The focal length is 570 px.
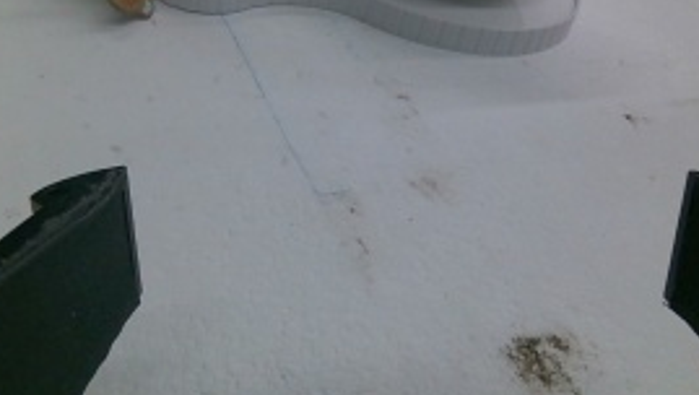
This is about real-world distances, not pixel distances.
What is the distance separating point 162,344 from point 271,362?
0.096 feet

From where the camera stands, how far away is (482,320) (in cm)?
17.5

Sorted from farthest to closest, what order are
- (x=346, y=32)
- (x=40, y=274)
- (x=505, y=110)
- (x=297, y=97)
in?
(x=346, y=32) > (x=505, y=110) > (x=297, y=97) > (x=40, y=274)

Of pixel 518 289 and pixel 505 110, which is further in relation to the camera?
pixel 505 110

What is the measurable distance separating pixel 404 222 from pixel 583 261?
65 millimetres

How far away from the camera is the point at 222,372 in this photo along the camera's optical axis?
14.9cm

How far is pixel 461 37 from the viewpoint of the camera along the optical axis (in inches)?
11.23

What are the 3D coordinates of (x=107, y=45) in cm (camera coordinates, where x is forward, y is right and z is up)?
(23.9, -10.4, 6.6)

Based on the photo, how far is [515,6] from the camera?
312 millimetres

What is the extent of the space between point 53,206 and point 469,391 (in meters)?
0.122

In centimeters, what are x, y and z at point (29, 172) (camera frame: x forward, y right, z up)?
(18.3, -10.5, 0.8)

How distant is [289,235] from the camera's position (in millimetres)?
184

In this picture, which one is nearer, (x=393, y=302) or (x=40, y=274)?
(x=40, y=274)

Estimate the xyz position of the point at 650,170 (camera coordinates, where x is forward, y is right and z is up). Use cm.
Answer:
(24.7, 13.2, 1.2)

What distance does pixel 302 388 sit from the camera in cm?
15.0

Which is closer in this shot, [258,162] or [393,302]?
[393,302]

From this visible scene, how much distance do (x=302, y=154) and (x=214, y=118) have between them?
3.8 centimetres

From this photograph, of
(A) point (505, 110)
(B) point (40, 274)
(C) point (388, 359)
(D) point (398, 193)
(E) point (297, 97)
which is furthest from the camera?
(A) point (505, 110)

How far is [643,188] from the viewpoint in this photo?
237 millimetres

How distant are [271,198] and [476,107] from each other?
0.113 metres

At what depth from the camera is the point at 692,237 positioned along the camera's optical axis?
0.088 m

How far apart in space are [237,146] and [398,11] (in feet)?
0.411

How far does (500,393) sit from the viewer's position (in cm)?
15.9
